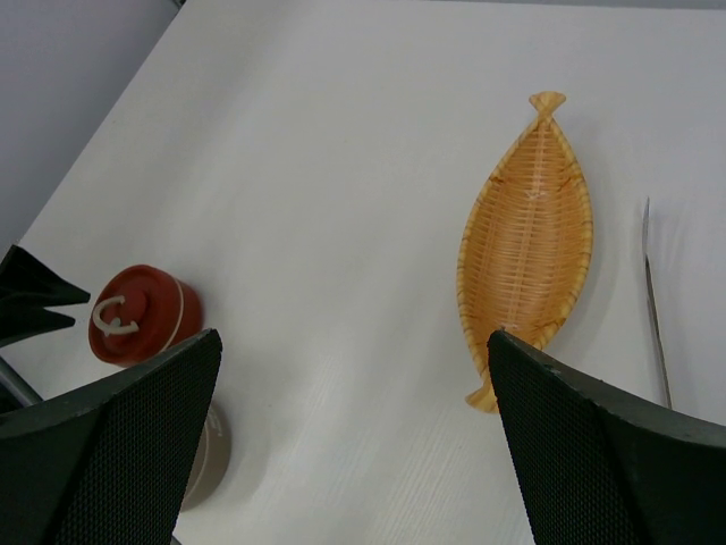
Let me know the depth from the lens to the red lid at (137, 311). It's roughly 48.5 centimeters from the lens.
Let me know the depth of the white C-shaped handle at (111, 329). It's roughly 47.1 centimeters from the lens.
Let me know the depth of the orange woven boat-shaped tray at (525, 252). It's roughly 40.5 centimeters from the lens.
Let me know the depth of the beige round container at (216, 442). It's roughly 42.9 centimeters from the lens.
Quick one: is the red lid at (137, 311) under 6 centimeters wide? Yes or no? no
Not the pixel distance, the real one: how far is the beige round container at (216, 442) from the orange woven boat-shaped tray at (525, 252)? Approximately 34.5 centimeters.
